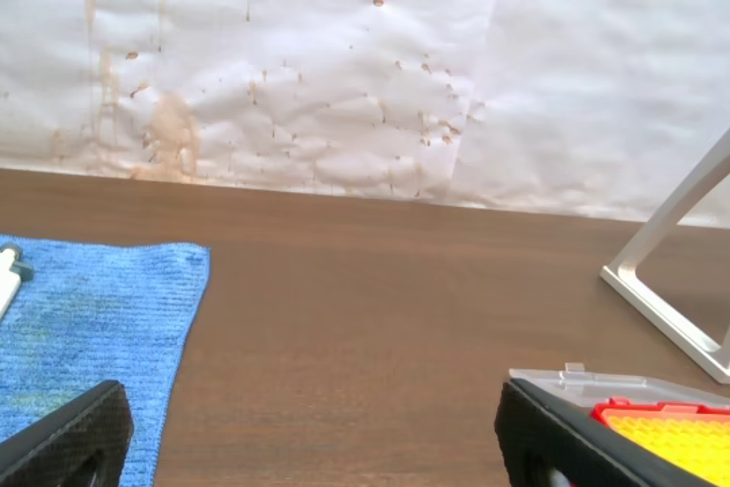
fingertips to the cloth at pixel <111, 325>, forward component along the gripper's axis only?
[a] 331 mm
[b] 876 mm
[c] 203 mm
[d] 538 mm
[c]

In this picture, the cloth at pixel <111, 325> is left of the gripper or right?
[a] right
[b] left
[b]

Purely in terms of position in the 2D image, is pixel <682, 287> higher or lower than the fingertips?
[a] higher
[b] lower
[a]

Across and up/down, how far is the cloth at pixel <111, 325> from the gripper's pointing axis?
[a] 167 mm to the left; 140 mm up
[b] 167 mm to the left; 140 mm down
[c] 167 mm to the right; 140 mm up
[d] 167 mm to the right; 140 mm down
[b]

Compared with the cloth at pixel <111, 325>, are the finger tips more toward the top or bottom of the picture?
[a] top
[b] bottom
[b]

